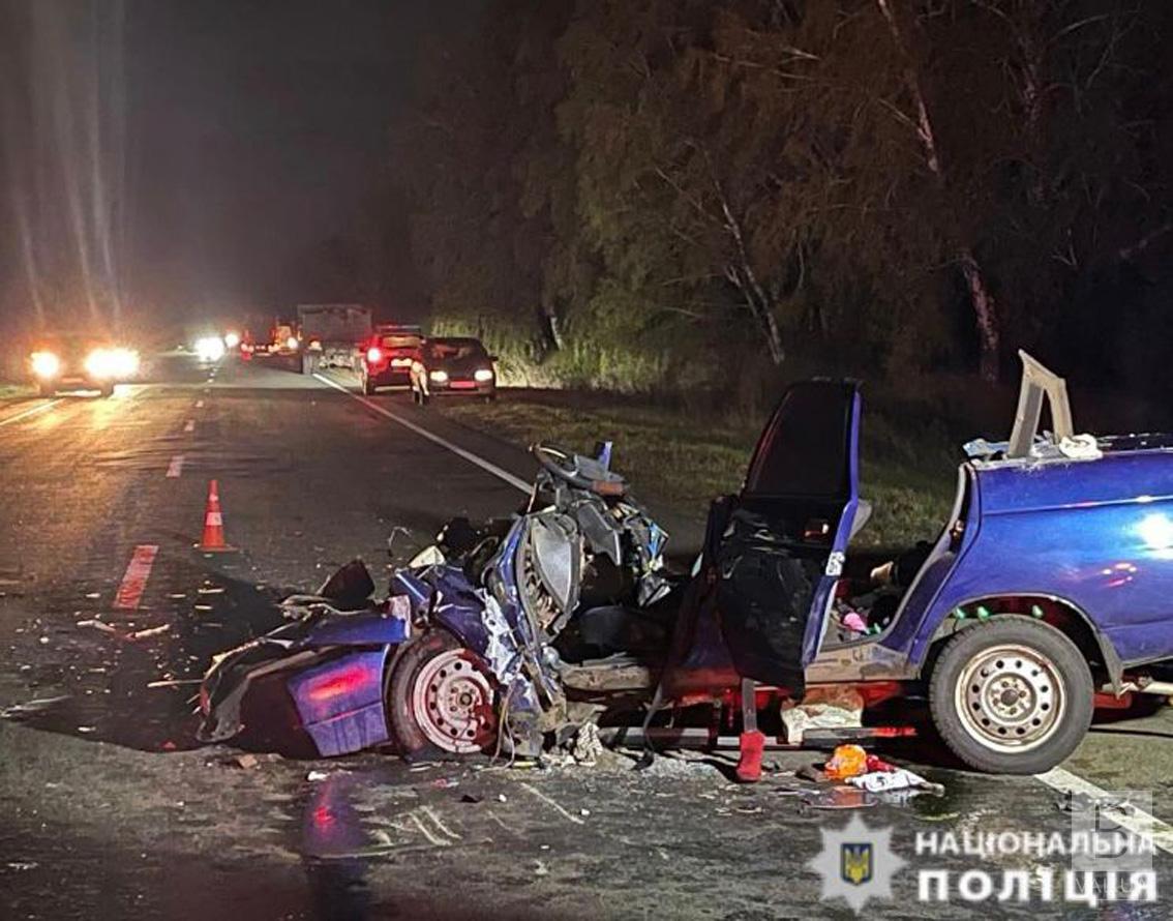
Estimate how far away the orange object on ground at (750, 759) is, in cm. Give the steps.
Endpoints: (753, 730), (747, 782)
Physical size ≈ 22.3 cm
Apparent size = √((753 − 747)² + (782 − 730)²) = 52 px
Focal length ≈ 1680 px
Depth = focal length × physical size / apparent size = 1680 × 22.3 / 52 = 720.5 cm
